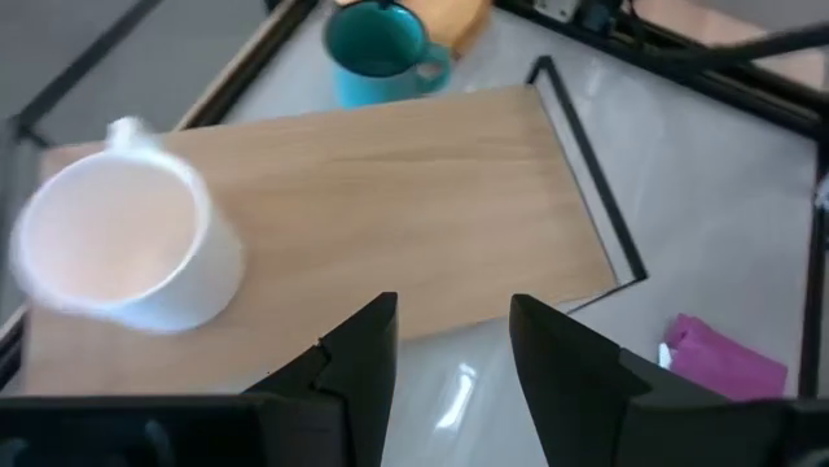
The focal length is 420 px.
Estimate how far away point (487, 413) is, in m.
0.420
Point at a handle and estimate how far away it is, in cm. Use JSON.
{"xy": [438, 56], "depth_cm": 48.4}
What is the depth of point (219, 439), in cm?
3.5
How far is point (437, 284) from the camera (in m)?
0.305
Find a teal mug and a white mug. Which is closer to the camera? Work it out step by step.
Teal mug: at (381, 49), depth ≈ 51.5 cm
White mug: at (127, 260), depth ≈ 25.3 cm
Depths: 25.3 < 51.5
Answer: white mug
